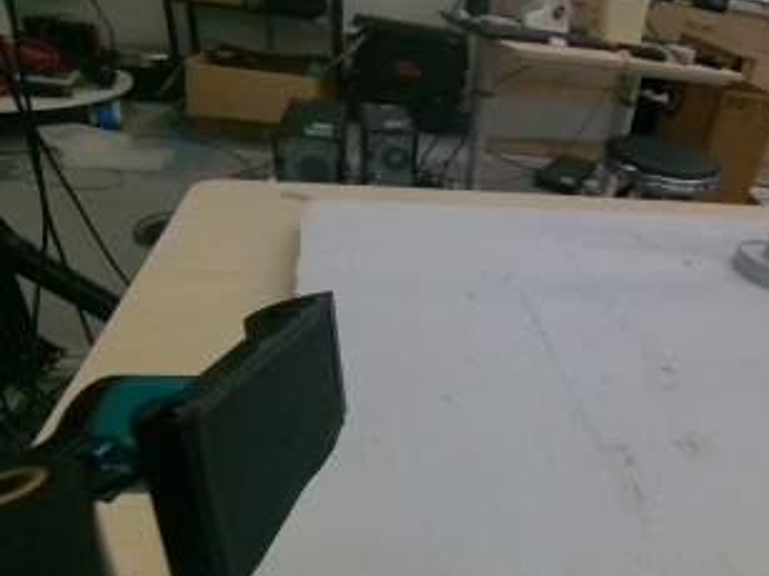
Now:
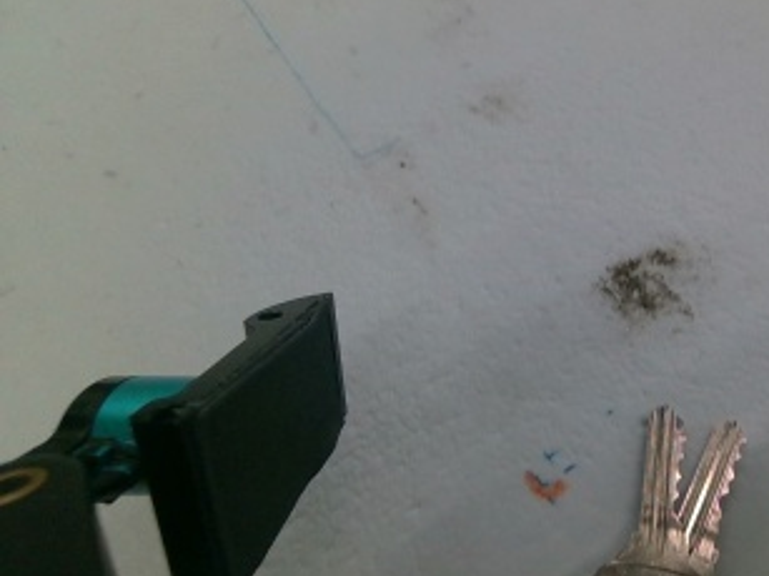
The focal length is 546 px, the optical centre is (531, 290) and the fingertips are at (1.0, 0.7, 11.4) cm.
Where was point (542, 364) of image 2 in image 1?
out of view
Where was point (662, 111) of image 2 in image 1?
out of view
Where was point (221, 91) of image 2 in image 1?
[519, 374]
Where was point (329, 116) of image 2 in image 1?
[584, 414]
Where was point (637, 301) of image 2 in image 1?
out of view
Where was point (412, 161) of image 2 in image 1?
[636, 462]
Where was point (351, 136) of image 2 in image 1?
[597, 432]
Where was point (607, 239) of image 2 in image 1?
[764, 563]
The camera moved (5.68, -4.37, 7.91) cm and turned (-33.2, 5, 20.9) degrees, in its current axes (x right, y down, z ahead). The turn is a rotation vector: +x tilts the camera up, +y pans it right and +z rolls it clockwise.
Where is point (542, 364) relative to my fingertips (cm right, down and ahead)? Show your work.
Match in image 1: out of view, so can't triangulate
Depth ~ 12.9 cm
Right of the camera = (x - centre x) * depth / focal length = (542 - 531) * 12.9 / 546 = 0.3 cm
Down from the camera = (y - centre y) * depth / focal length = (364 - 290) * 12.9 / 546 = 1.7 cm
From the fingertips = (right, down, depth) - fingertips = (0.3, 1.7, 12.9) - (1.0, 0.7, 11.4) = (-0.7, 1.0, 1.5) cm
Would the fingertips close on that exact spot? maybe
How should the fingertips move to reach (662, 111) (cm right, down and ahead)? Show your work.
Match in image 1: out of view, so can't triangulate
Depth ~ 16.4 cm
Right of the camera = (x - centre x) * depth / focal length = (662 - 531) * 16.4 / 546 = 3.9 cm
Down from the camera = (y - centre y) * depth / focal length = (111 - 290) * 16.4 / 546 = -5.4 cm
From the fingertips = (right, down, depth) - fingertips = (3.9, -5.4, 16.4) - (1.0, 0.7, 11.4) = (2.9, -6.1, 5.0) cm
Would the fingertips close on that exact spot? no
